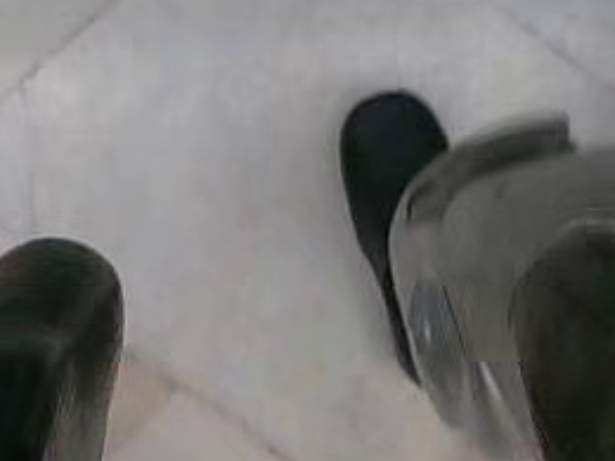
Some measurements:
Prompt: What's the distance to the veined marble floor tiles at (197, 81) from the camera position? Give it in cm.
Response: approx. 59.3 cm

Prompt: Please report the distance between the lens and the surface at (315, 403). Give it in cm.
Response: approx. 61.7 cm

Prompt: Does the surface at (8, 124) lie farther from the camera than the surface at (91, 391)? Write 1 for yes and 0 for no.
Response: 1

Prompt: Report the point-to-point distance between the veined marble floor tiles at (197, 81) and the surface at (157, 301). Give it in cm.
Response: approx. 14.2 cm

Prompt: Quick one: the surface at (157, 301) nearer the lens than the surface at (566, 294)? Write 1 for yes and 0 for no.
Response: 0

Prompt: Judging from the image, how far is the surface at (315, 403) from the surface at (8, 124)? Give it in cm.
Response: approx. 26.5 cm

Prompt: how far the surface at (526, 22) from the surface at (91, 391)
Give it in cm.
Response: approx. 54.8 cm

